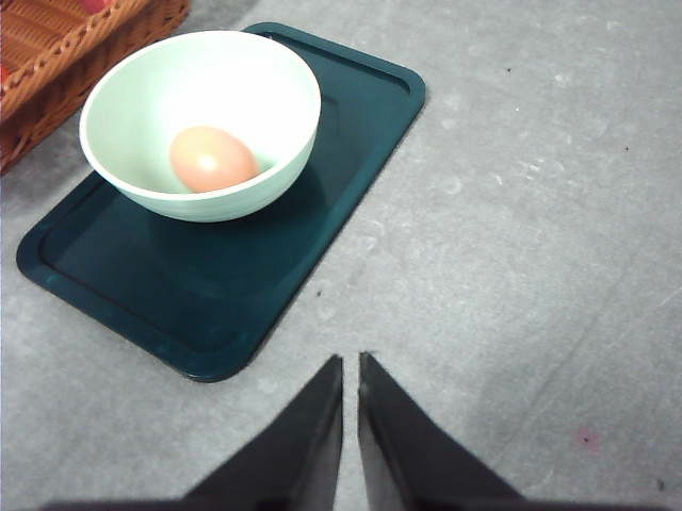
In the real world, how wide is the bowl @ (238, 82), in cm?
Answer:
12.3 cm.
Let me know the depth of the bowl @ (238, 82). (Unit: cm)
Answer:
31.1 cm.
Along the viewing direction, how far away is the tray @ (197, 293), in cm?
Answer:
27.8 cm.
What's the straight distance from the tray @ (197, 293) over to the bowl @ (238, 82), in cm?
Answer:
13.8 cm.
